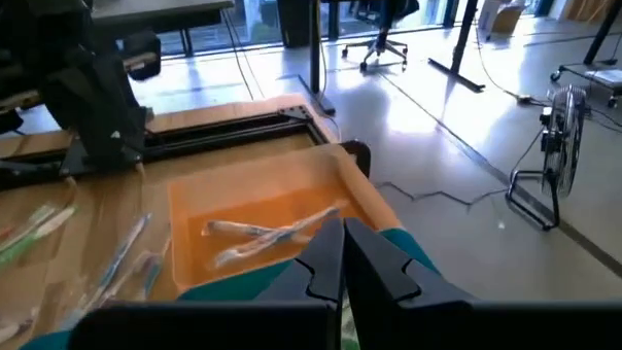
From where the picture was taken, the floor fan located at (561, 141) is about 1.48 m away.
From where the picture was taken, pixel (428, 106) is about 2.55 m away.
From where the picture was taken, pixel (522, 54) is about 3.41 m away.
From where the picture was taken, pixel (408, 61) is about 3.33 m away.
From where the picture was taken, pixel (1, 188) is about 0.53 m away.
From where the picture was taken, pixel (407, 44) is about 3.55 m away.
